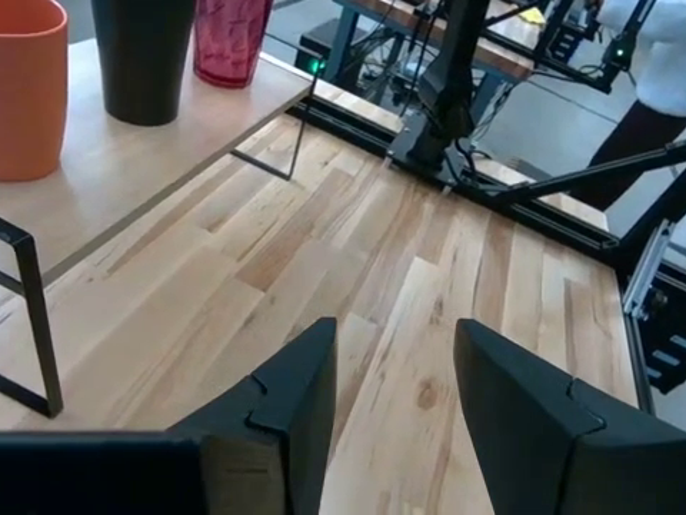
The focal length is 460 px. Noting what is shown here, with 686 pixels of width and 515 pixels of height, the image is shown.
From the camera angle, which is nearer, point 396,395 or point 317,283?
point 396,395

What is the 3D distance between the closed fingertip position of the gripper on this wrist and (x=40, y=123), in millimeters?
285

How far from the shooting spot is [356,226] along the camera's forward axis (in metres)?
0.625

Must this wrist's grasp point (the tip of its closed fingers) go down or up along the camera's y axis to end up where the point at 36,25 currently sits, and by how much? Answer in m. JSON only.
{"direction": "up", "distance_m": 0.162}

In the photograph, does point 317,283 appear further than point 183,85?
Yes

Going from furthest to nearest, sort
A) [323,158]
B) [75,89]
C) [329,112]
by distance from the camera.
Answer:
[329,112]
[323,158]
[75,89]

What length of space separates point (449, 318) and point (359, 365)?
0.474ft

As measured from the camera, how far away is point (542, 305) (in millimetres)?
620

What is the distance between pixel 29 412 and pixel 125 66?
26.8cm

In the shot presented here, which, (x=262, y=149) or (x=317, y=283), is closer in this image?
(x=317, y=283)

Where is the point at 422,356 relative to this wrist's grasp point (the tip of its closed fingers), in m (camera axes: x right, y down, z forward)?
(0.071, 0.087, 0.386)

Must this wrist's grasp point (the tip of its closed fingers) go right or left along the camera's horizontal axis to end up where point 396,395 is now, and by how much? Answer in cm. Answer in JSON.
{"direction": "right", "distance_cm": 3.8}

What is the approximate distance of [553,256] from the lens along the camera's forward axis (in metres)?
0.716

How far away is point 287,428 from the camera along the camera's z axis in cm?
6.0

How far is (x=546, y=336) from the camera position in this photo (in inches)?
22.68

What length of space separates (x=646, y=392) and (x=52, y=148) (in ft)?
2.176

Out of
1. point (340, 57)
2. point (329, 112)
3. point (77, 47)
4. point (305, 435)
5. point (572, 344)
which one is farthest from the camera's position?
point (340, 57)

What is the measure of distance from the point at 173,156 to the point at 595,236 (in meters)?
0.688

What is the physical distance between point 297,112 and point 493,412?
0.772 m

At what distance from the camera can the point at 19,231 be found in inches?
9.54

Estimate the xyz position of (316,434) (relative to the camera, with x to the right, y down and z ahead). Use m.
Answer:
(-0.004, 0.030, 0.078)

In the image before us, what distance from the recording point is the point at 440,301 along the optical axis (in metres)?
0.568

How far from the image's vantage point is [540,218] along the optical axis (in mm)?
758

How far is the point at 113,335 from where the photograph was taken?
41.2 centimetres

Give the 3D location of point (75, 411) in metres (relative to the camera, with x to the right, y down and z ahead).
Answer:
(-0.204, 0.117, 0.357)

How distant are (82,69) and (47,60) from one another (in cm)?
18.9

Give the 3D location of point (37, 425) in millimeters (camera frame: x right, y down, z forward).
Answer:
(-223, 123, 344)
